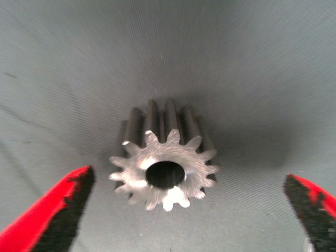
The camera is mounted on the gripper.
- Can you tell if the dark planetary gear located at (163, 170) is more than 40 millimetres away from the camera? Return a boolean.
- true
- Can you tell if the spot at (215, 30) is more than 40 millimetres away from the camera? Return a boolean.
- true
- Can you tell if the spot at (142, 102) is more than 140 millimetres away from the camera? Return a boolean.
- false
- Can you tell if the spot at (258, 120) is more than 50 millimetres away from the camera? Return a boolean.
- true
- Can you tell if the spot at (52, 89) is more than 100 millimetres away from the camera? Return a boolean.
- false
